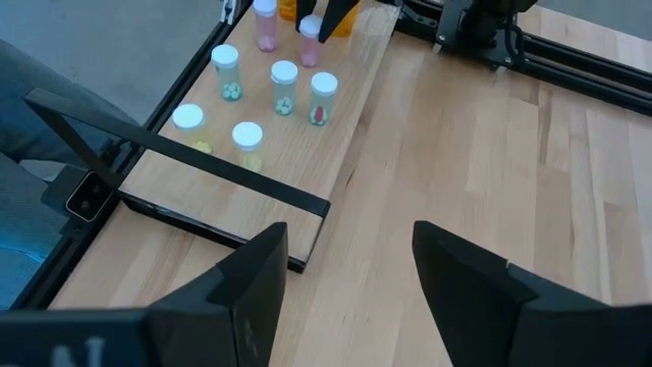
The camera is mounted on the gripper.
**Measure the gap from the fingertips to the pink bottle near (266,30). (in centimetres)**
The Euclidean distance from the gripper fingertips to the pink bottle near (266,30) is 36.2 centimetres.

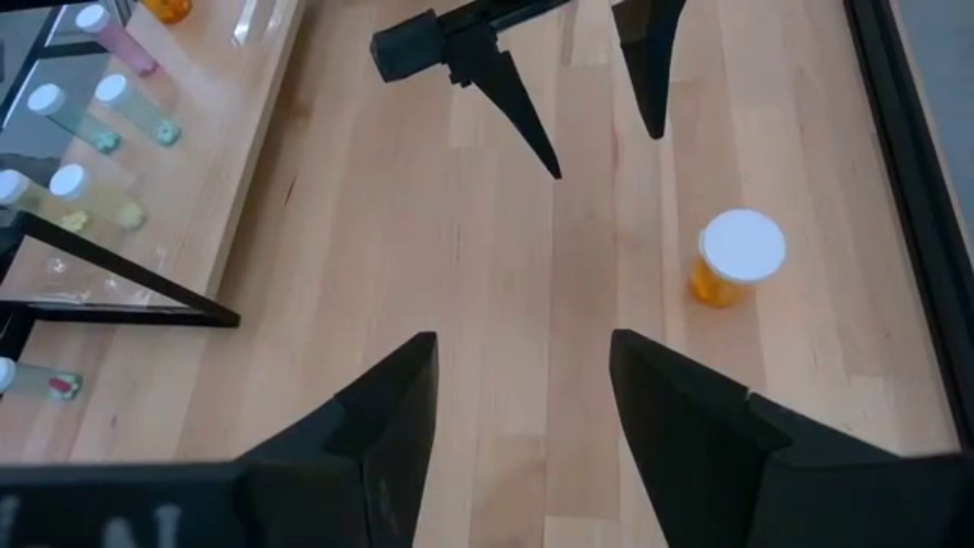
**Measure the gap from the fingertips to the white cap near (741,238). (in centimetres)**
The Euclidean distance from the gripper fingertips to the white cap near (741,238) is 23.4 centimetres.

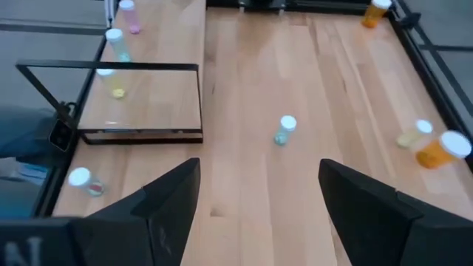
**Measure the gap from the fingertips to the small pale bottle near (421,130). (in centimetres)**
The Euclidean distance from the gripper fingertips to the small pale bottle near (421,130) is 43.1 centimetres.

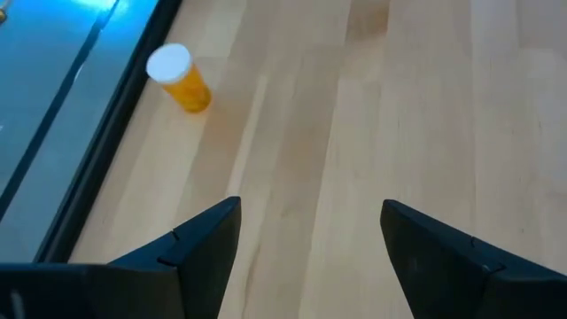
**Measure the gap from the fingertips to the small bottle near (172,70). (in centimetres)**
The Euclidean distance from the gripper fingertips to the small bottle near (172,70) is 23.5 centimetres.

